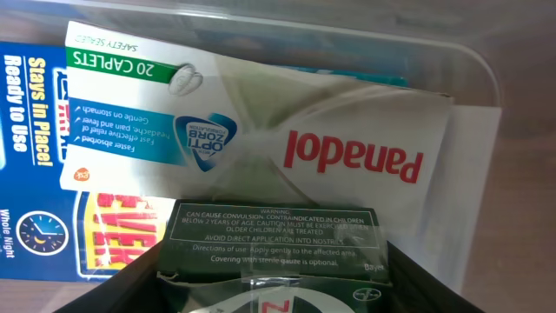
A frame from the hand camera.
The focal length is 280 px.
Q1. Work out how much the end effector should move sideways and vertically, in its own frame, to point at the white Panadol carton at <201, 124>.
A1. Move 2.2 centimetres left and 4.5 centimetres up.

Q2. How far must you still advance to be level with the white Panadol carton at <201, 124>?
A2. Around 0.8 centimetres forward.

